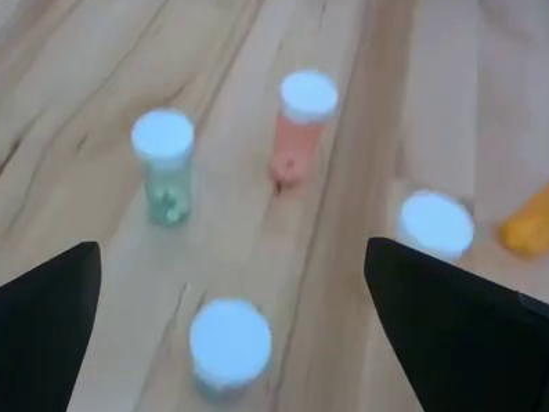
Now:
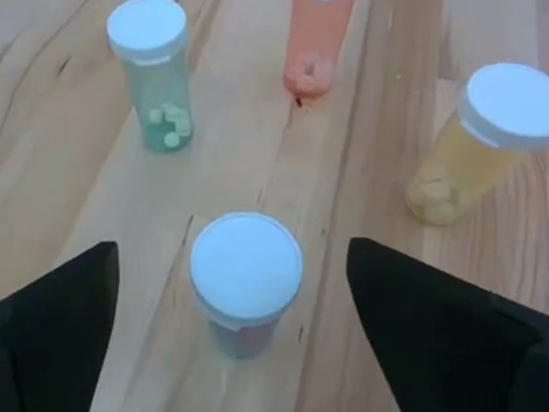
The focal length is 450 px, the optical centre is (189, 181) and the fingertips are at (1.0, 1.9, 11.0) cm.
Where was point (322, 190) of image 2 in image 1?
[293, 267]
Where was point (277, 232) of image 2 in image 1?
[251, 314]
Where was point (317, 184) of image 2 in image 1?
[289, 261]
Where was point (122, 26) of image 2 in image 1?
[143, 137]
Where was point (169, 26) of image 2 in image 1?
[179, 140]
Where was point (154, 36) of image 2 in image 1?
[169, 148]
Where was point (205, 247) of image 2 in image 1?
[200, 320]
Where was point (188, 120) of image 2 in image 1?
[187, 201]
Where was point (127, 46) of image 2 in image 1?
[146, 151]
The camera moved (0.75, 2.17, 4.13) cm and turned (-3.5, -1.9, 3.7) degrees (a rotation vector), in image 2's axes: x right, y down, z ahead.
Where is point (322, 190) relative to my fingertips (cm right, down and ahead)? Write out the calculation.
In image 1: (293, 267)
Lens distortion: small
Without the rotation = (293, 267) rotated by (3.5, 1.9, -3.7) degrees = (312, 232)
Shift in y = 232 - 190 = 42 px
Pixels from centre = 232 - 181 = 51 px
Depth = (focal length * move down - pixels from centre * move ahead) / shift = (450 * 2.17 - 51 * 4.13) / 42 = (976.5 - 210.63) / 42 = 765.87 / 42 = 18.2 cm
Right of the camera = (x - centre x) * depth / focal length = (322 - 189) * 18.2 / 450 = 5.4 cm
Down from the camera = (y - centre y) * depth / focal length = (190 - 181) * 18.2 / 450 = 0.4 cm
From the fingertips = (right, down, depth) - fingertips = (5.4, 0.4, 18.2) - (1.0, 1.9, 11.0) = (4.4, -1.5, 7.2) cm
Would closing now pinch that exact spot? no
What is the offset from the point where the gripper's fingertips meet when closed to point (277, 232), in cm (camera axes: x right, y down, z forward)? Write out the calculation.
In image 1: (251, 314)
Lens distortion: small
Without the rotation = (251, 314) rotated by (3.5, 1.9, -3.7) degrees = (273, 281)
Shift in y = 281 - 232 = 49 px
Pixels from centre = 281 - 181 = 100 px
Depth = (focal length * move down - pixels from centre * move ahead) / shift = (450 * 2.17 - 100 * 4.13) / 49 = (976.5 - 413) / 49 = 563.5 / 49 = 11.5 cm
Right of the camera = (x - centre x) * depth / focal length = (277 - 189) * 11.5 / 450 = 2.2 cm
Down from the camera = (y - centre y) * depth / focal length = (232 - 181) * 11.5 / 450 = 1.3 cm
From the fingertips = (right, down, depth) - fingertips = (2.2, 1.3, 11.5) - (1.0, 1.9, 11.0) = (1.2, -0.6, 0.5) cm
Would closing now pinch that exact spot? maybe
